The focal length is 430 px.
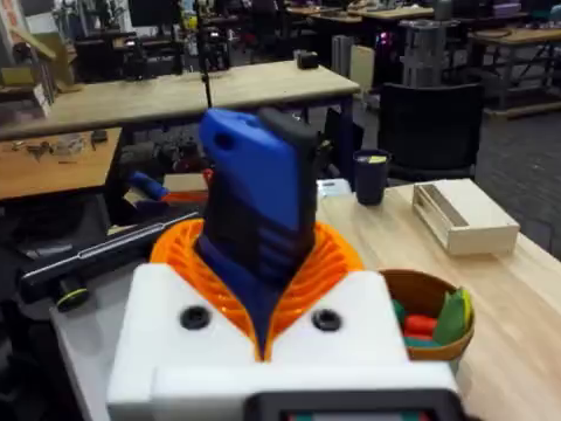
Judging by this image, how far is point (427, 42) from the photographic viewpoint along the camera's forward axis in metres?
3.95

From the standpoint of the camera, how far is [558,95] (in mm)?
4271

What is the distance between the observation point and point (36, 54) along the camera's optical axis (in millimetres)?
3188

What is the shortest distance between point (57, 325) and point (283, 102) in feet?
6.66

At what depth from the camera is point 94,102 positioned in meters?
2.50

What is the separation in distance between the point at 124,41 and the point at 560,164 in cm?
340.5

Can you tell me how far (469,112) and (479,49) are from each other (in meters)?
2.91

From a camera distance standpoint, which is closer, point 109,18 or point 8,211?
point 8,211

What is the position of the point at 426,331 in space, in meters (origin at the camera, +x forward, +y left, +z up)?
(0.531, -0.175, -0.146)

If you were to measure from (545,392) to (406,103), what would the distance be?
4.881 feet

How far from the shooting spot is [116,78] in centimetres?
324.7

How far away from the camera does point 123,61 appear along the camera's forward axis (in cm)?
306.3

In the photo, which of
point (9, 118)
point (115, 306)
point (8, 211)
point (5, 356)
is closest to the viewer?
point (115, 306)

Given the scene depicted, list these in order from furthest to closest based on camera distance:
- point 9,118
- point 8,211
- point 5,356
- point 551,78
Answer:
point 551,78 → point 9,118 → point 8,211 → point 5,356

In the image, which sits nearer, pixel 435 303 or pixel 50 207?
pixel 435 303

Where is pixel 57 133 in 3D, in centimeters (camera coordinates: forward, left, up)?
(220.1, 118.9, 41.0)

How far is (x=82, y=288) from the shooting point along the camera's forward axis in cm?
25.4

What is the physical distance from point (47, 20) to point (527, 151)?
15.642 feet

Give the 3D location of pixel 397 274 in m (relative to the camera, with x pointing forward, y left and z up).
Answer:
(0.561, -0.150, -0.082)

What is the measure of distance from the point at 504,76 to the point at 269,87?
2678 mm

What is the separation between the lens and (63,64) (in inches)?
118.71

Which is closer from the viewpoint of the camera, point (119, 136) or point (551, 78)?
point (119, 136)

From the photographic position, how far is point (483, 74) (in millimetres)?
4234
